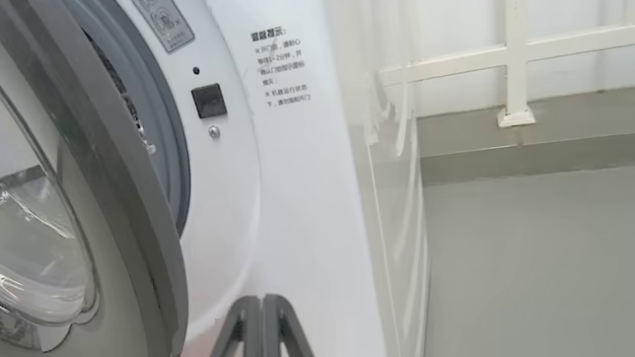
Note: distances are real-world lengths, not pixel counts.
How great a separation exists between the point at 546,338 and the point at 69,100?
68.6cm

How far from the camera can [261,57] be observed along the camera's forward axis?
0.305m

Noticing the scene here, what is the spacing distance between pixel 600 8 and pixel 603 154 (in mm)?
306

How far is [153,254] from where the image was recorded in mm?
242

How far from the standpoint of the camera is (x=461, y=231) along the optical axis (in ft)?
3.112

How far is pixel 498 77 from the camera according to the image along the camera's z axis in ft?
3.826

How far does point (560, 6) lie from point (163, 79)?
101.7cm

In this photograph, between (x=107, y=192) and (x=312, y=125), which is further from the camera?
(x=312, y=125)

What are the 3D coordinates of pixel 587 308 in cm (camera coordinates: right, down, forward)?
(37.8, 18.5, 72.3)

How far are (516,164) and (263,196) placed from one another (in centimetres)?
84.5

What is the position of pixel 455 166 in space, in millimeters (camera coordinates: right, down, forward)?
(289, -23, 1097)

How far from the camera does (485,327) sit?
72.3 centimetres

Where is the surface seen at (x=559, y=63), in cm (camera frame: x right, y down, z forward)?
(54.0, -25.4, 120.6)

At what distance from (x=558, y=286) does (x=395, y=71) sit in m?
0.448

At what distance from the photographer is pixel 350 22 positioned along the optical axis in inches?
13.63

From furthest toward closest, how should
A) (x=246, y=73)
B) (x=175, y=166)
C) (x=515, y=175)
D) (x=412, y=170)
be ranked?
(x=515, y=175), (x=412, y=170), (x=175, y=166), (x=246, y=73)

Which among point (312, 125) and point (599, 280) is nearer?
point (312, 125)

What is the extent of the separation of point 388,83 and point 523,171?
68.7 centimetres

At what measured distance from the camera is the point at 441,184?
3.681 ft

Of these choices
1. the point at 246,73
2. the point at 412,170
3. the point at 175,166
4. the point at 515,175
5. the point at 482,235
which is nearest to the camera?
the point at 246,73

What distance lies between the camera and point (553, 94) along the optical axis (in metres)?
1.238

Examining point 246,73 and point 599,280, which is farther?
point 599,280

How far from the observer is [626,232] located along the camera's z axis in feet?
2.809
